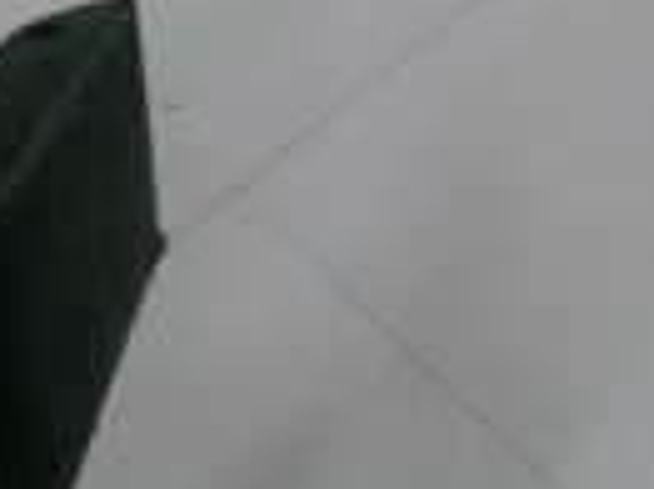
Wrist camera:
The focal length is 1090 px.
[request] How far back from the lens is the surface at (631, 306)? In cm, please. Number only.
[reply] 16.3
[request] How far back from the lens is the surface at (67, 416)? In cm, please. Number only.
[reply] 9.0
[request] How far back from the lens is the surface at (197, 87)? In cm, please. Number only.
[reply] 18.1
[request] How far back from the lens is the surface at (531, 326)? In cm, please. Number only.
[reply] 16.1
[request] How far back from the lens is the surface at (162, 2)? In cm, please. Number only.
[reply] 18.9
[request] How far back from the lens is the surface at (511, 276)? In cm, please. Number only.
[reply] 16.5
